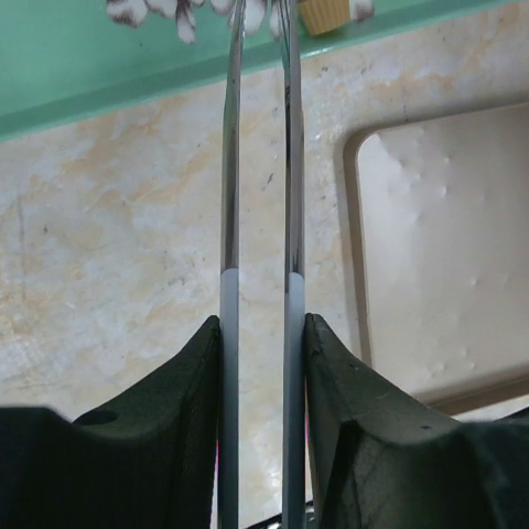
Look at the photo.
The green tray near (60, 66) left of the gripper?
Yes.
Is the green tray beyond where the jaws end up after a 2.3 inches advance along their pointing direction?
Yes.
